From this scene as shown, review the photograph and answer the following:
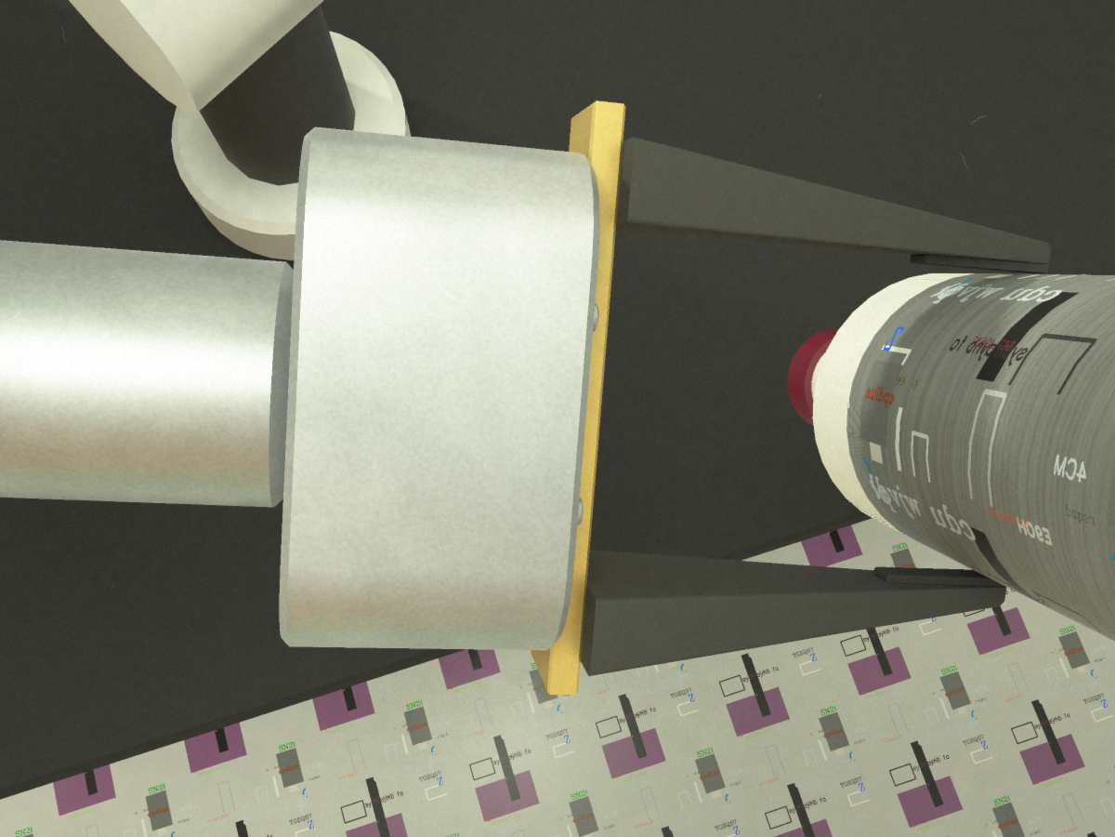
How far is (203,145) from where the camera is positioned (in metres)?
0.48

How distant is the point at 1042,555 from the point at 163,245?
43.5 cm

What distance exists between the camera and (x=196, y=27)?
0.34m

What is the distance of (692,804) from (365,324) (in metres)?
1.20

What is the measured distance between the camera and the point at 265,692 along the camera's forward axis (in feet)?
1.49

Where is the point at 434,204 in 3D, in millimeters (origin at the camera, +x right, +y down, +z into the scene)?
(-20, -34, 175)

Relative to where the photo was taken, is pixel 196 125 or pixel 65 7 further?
pixel 65 7

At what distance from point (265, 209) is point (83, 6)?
116mm

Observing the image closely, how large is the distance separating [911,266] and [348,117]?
10.37 inches

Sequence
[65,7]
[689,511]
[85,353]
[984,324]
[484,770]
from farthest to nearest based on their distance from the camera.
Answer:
[484,770], [65,7], [689,511], [984,324], [85,353]

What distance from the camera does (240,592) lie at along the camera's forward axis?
46.5 cm

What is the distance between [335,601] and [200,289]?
2.22 inches

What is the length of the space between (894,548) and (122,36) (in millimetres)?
1166

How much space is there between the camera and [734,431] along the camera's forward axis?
484 millimetres

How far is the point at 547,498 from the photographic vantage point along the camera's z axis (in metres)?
0.18

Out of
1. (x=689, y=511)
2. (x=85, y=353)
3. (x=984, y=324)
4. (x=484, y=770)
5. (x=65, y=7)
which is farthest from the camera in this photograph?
(x=484, y=770)

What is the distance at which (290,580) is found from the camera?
17.8 cm

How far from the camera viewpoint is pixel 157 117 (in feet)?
1.72

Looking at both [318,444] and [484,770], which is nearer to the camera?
[318,444]

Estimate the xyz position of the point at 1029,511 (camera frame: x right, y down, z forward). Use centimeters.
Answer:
(7.6, 1.5, 17.5)

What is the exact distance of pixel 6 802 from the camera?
1.26 meters

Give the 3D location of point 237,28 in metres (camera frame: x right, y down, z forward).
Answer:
(-0.104, -0.126, 0.354)
